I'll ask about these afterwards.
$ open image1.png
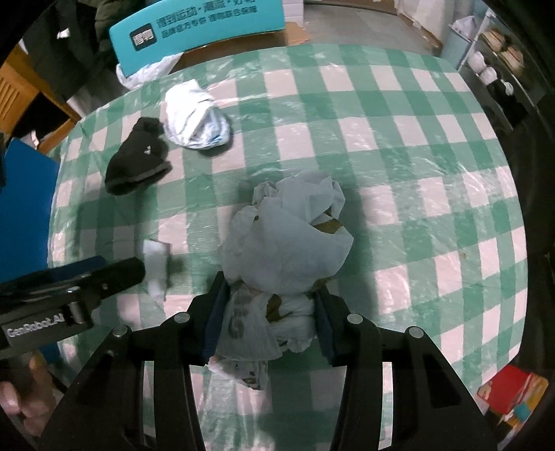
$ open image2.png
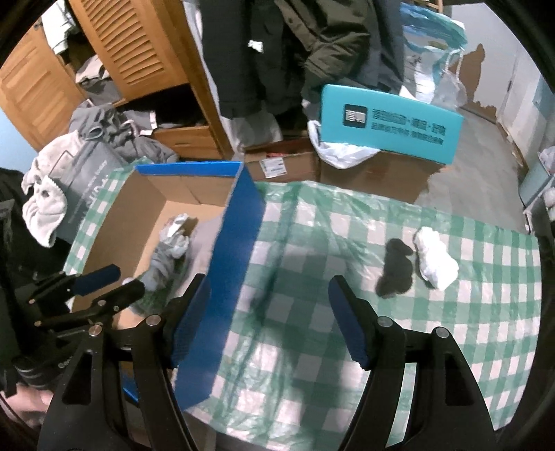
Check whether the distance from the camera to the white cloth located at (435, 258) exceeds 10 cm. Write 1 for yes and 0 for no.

1

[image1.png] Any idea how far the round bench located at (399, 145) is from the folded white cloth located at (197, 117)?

About 17.4 cm.

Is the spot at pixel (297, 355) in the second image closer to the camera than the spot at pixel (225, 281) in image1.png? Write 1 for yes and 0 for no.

0

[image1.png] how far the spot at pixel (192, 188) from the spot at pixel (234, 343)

About 13.7 cm.

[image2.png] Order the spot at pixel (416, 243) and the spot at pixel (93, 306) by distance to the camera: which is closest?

The spot at pixel (93, 306).

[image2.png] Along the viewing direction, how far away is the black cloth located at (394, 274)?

About 22.9 cm.

